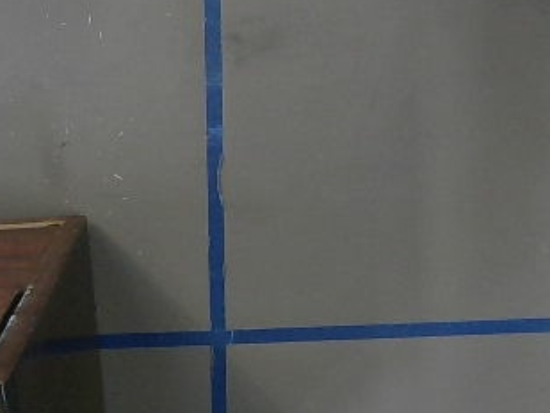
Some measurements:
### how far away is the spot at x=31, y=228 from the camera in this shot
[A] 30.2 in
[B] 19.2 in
B

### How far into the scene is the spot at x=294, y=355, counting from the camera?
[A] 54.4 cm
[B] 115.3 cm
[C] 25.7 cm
A

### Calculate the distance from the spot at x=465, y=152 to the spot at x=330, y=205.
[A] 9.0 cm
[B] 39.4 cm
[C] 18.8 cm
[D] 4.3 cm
A

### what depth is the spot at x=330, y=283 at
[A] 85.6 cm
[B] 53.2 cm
B

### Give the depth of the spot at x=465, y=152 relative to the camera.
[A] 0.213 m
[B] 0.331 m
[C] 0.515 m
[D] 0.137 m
C

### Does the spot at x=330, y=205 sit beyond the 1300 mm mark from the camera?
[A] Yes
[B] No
B

